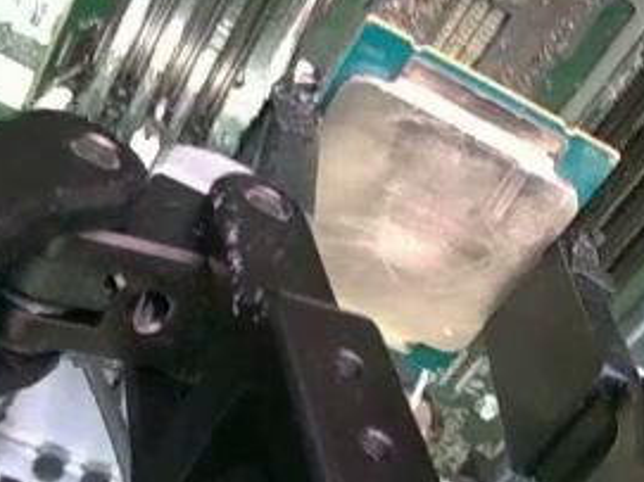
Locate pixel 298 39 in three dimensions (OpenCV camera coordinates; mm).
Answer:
(-6, -49, 232)

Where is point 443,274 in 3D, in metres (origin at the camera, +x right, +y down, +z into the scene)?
(0.020, 0.005, 0.153)

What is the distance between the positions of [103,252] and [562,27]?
0.161 metres

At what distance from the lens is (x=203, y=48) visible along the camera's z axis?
0.234 meters

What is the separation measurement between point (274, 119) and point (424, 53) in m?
0.024

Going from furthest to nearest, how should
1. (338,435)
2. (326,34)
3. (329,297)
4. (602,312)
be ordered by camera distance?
1. (326,34)
2. (602,312)
3. (329,297)
4. (338,435)

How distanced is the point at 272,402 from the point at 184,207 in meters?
0.039

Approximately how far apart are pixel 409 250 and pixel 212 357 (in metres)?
0.058

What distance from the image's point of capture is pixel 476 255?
0.494 feet

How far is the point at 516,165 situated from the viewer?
14.1cm

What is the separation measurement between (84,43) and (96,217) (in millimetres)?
130

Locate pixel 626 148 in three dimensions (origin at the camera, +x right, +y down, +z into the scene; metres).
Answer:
(0.081, -0.025, 0.248)

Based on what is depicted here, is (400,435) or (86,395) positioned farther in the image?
(86,395)

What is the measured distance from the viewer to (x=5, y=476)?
1.042 ft

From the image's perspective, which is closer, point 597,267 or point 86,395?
point 597,267

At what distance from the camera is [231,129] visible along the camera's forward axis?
0.807 feet

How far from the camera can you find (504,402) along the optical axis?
0.143m

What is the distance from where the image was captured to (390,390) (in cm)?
8.7

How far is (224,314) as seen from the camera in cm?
10.0

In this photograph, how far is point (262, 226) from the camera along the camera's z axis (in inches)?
4.29

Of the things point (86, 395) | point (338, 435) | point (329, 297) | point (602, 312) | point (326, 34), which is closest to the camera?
point (338, 435)

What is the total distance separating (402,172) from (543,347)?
3.4cm

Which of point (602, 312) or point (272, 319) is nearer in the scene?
point (272, 319)
